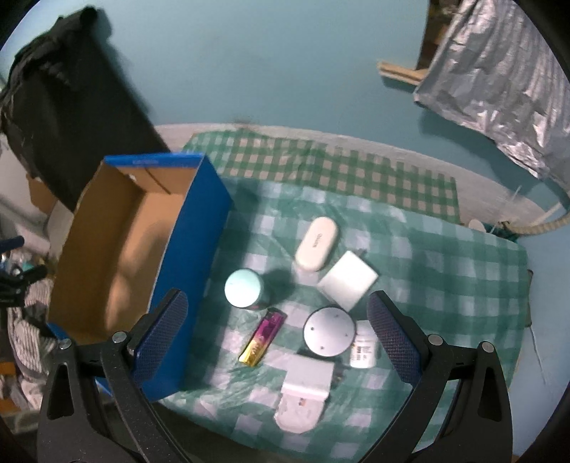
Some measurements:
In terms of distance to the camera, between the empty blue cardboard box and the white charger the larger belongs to the empty blue cardboard box.
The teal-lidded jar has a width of 4.3 cm.
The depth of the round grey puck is 22.1 cm.
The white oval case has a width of 3.8 cm.
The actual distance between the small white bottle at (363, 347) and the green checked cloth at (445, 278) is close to 16.2 cm.
